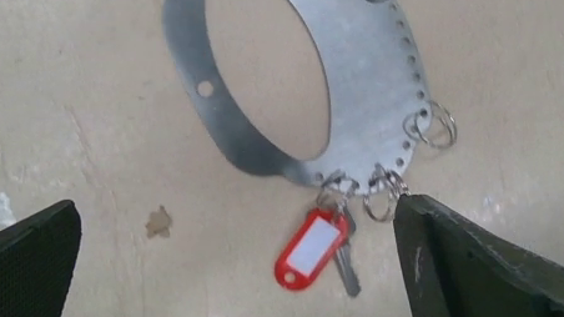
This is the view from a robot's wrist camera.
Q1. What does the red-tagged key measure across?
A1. 2.2cm.

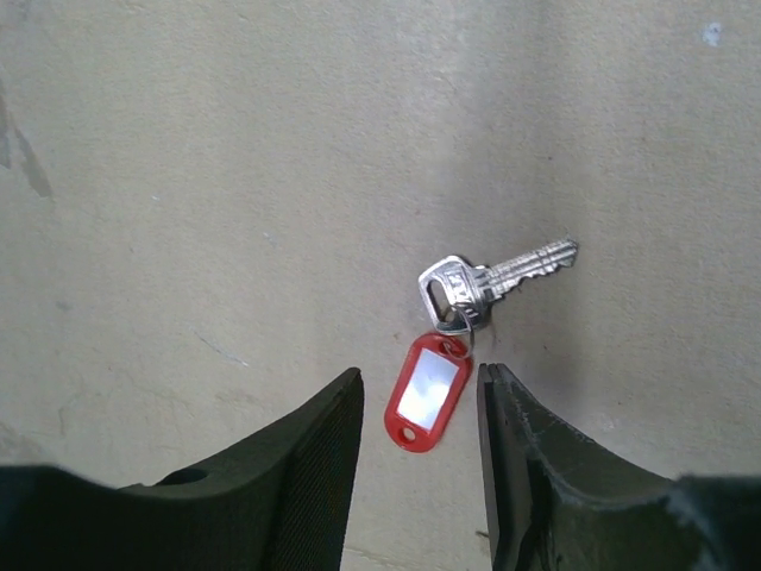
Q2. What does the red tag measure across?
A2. 2.2cm.

